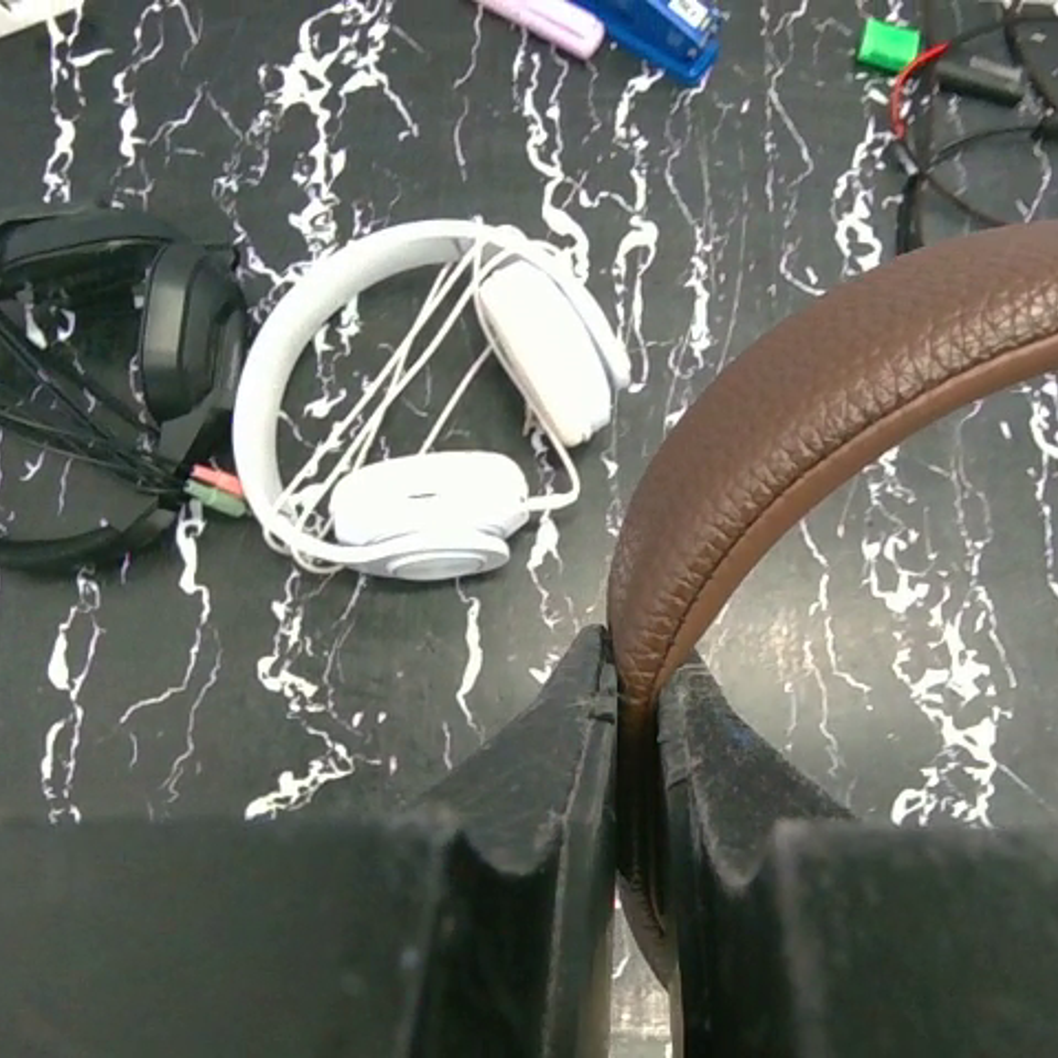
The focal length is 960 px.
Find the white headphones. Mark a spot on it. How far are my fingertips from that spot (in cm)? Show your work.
Where the fingertips would meet: at (637, 652), depth: about 14.9 cm
White headphones: at (426, 512), depth: about 41.8 cm
Ahead = object depth - fingertip depth = 41.8 - 14.9 = 26.9 cm
Right of the fingertips: about -9.7 cm
Down from the fingertips: about -2.9 cm
Distance = sqrt(ahead^2 + right^2 + down^2) = sqrt(26.9^2 + (-9.7)^2 + (-2.9)^2) = 28.7 cm
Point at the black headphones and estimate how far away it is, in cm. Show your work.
Position in the image: (69, 252)
Opposite edges: (47, 212), (59, 568)
Apparent size = sqrt((59 - 47)^2 + (568 - 212)^2) = 356 px
Real size: about 16.6 cm
Distance from the camera = focal length * real size / apparent size = 960 * 16.6 / 356 = 44.8 cm
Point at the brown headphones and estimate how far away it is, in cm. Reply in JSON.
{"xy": [1017, 303], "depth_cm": 10.4}
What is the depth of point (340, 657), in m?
0.473
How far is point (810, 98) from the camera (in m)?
0.572
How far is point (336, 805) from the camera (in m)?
0.458
